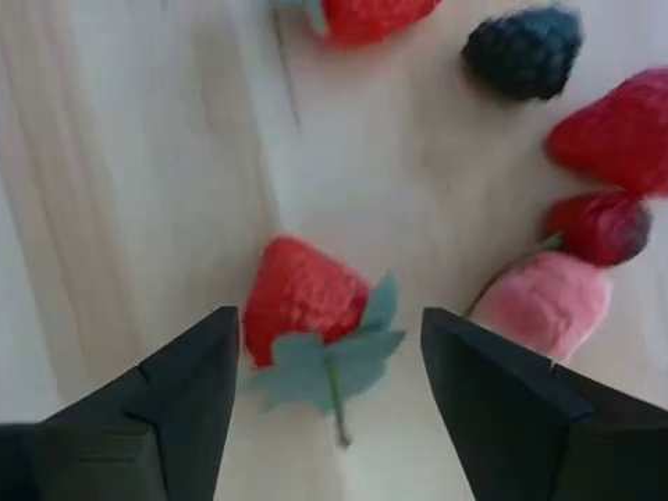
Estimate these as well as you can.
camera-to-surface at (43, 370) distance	4.7 in
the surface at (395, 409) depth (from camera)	5.0 in
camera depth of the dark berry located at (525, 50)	4.6 in
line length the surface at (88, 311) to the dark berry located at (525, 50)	5.3 in
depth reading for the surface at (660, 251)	5.2 in
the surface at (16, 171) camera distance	4.7 in
